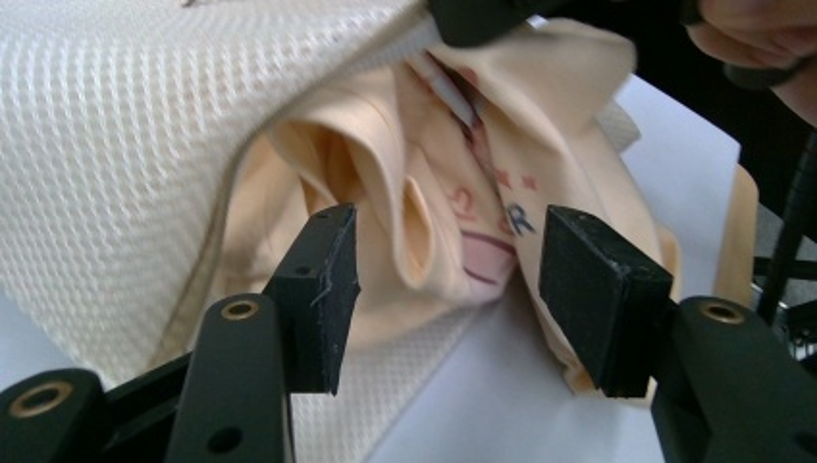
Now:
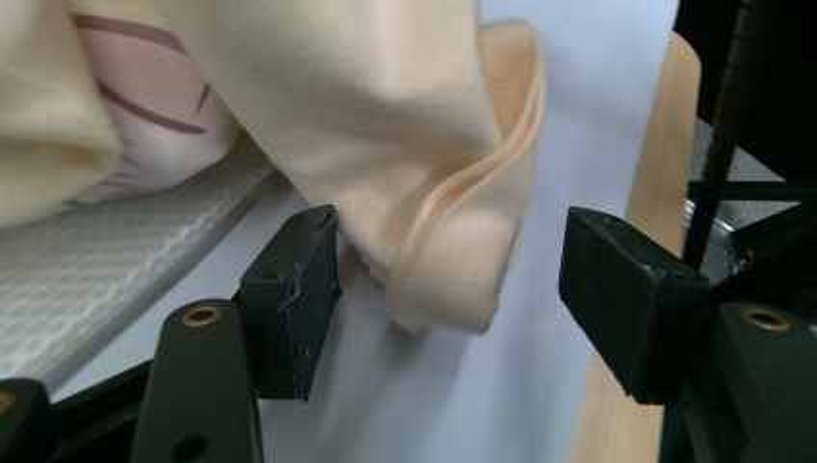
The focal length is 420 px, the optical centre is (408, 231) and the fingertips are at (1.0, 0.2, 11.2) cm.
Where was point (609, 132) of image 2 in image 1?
[693, 259]
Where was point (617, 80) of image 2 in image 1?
[696, 214]
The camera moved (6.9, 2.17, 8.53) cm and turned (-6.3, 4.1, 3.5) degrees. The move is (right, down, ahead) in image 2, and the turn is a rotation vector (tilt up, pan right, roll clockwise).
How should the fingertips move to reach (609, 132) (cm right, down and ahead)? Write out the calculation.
Match in image 1: (693, 259)
Lens distortion: small
With the camera's turn undone = (693, 259) rotated by (6.3, -4.1, -3.5) degrees = (651, 197)
Disparity in y = 197 - 132 = 65 px
Pixels from centre = 197 - 231 = -34 px
Depth = (focal length × move down - pixels from centre × move ahead) / disparity = (420 × 2.17 - (-34) × 8.53) / 65 = (911.4 - (-290.02)) / 65 = 1201.42 / 65 = 18.5 cm
Right of the camera = (x - centre x) × depth / focal length = (609 - 408) × 18.5 / 420 = 8.9 cm
Down from the camera = (y - centre y) × depth / focal length = (132 - 231) × 18.5 / 420 = -4.4 cm
From the fingertips = (right, down, depth) - fingertips = (8.9, -4.4, 18.5) - (1.0, 0.2, 11.2) = (7.9, -4.6, 7.3) cm
If I closed now, would that point be between the fingertips? no
